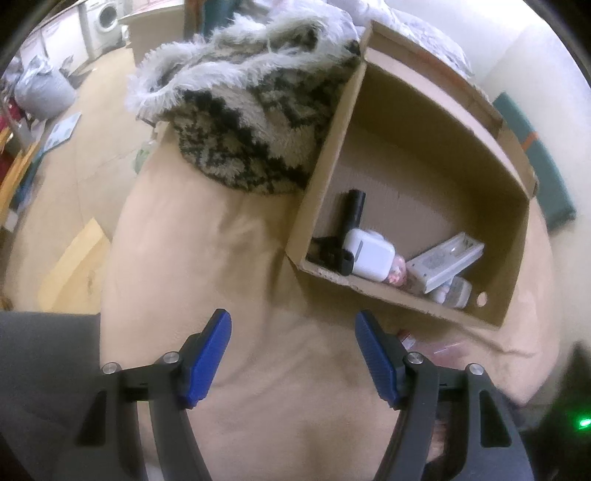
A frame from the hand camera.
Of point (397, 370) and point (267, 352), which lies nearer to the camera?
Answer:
point (397, 370)
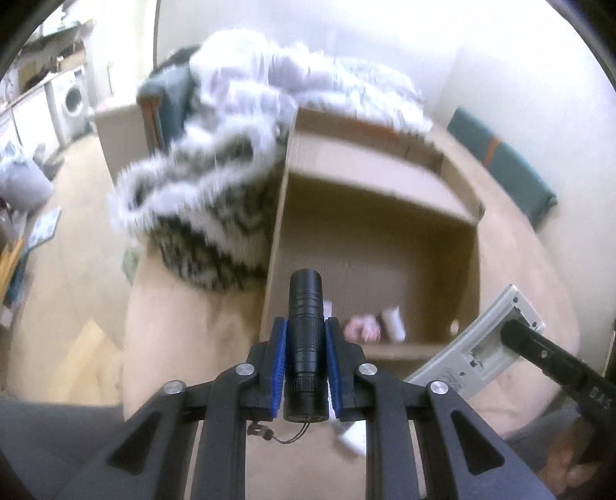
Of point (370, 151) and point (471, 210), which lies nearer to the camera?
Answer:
point (471, 210)
